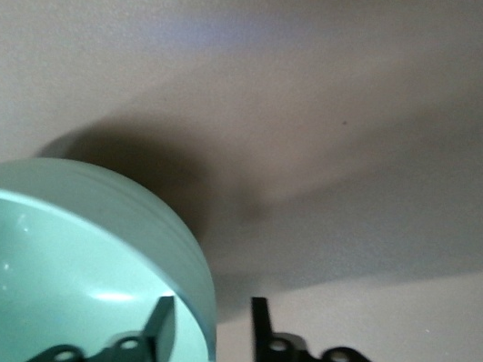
[request] Along the gripper frame's vertical axis, how far is the green bowl near (65, 252) from where the gripper points?
[reply] up: 24 mm
[request] How far forward along the approach axis does the green bowl near (65, 252) sit relative to the gripper's fingertips?
[reply] 25 mm
[request] What's the sideways correction so the jaws line up with the green bowl near (65, 252)?
[reply] left: 80 mm
